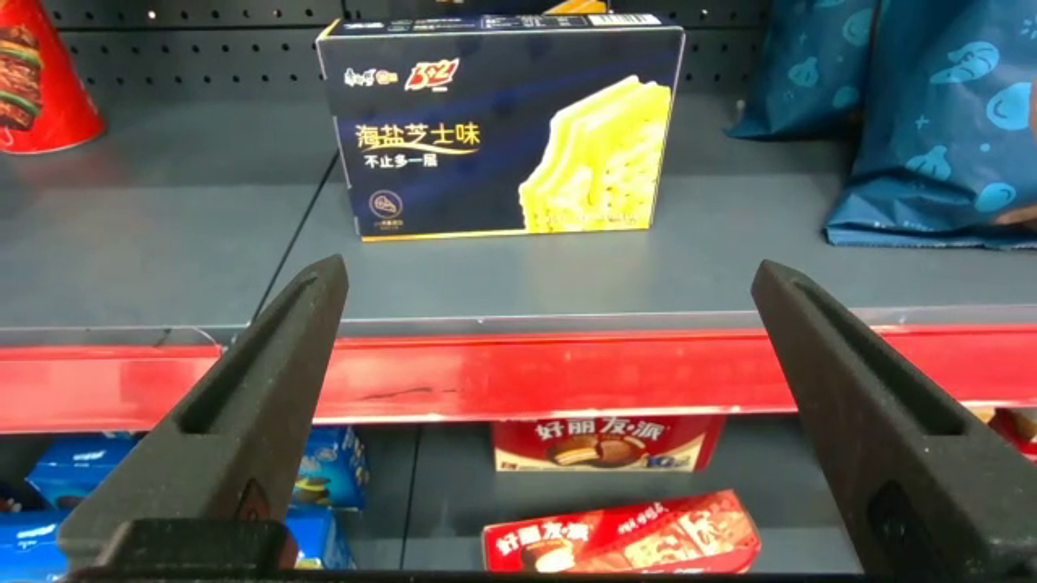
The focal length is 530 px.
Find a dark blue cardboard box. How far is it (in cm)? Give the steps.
Location: (504, 131)
Opposite edges: (335, 131), (669, 120)
Span in the image = √((669 - 335)² + (131 - 120)²) = 334 px
Physical span ≈ 17.6 cm
Distance = focal length × physical span / span in the image = 530 × 17.6 / 334 = 27.9 cm
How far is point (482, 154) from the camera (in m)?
0.28
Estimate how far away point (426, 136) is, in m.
0.28
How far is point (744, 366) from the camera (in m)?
0.26
